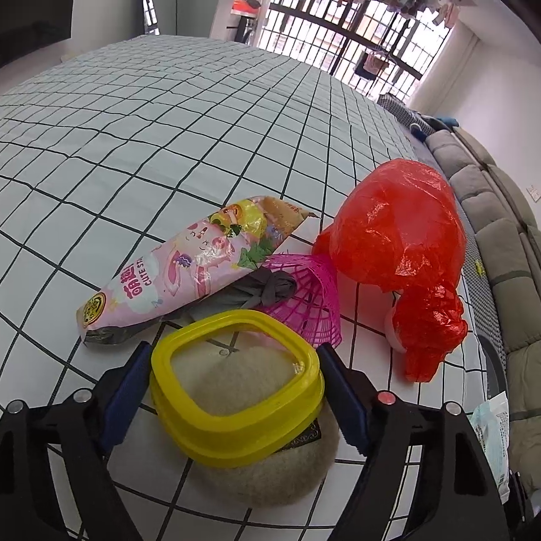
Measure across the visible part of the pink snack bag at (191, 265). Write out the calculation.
Actual span ≈ 3.4 cm
Endpoints: (174, 235), (208, 296)
Apparent span = √((208 - 174)² + (296 - 235)²) = 70 px
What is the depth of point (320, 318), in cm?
15.7
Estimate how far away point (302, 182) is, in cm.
23.0
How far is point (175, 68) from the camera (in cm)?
34.5
